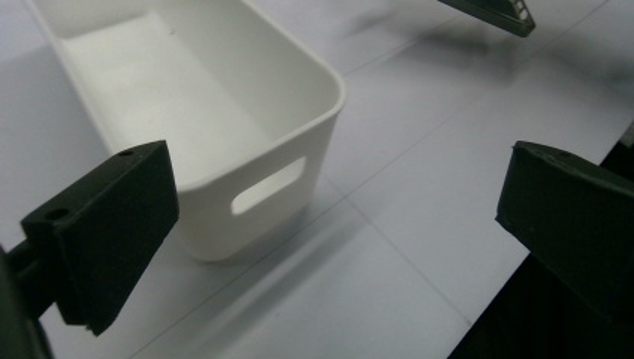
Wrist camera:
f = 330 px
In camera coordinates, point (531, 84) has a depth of 0.319 m.
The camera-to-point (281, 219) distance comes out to 0.200 m.
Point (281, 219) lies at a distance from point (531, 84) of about 0.288 m.
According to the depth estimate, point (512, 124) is 0.284 m from the camera.
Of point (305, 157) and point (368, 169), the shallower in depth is point (305, 157).
